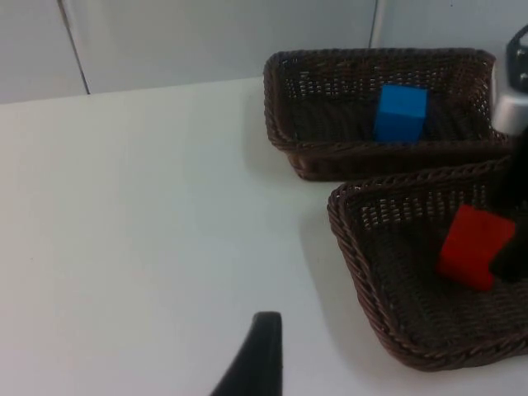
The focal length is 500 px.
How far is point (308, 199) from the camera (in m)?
0.560
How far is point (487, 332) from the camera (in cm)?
43.6
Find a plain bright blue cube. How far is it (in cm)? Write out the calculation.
Location: (401, 113)
Endpoints: (376, 112), (425, 117)
Size in the image = √((425 − 376)² + (117 − 112)²) = 49 px
True size ≈ 5.2 cm
Distance from the camera = focal length × true size ÷ size in the image = 500 × 5.2 ÷ 49 = 53.1 cm
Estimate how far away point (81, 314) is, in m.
0.461
